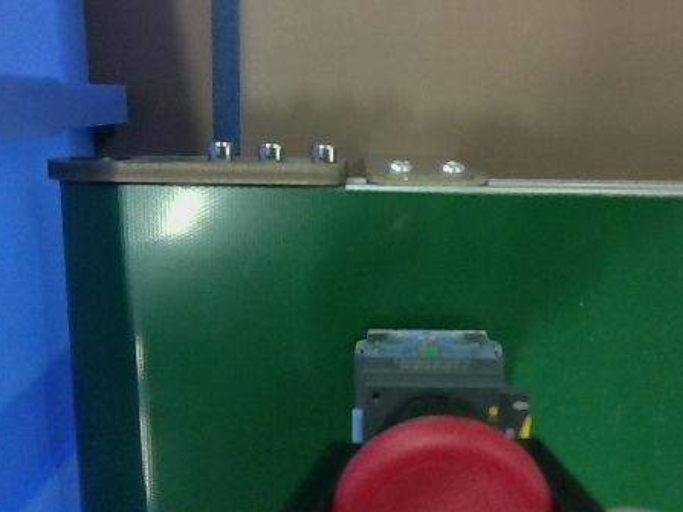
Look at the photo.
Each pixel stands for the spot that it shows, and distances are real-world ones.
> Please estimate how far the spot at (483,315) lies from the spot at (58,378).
12.2 centimeters.
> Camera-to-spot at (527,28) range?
24.6 centimeters.
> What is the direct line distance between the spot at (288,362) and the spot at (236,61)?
11.4 centimeters.
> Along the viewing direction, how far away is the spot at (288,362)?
20.0 centimeters.
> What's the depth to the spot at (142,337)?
19.9 centimeters.
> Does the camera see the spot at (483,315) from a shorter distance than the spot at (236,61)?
Yes.
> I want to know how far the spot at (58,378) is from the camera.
20.8 centimeters.
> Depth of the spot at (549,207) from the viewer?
18.9 centimeters.
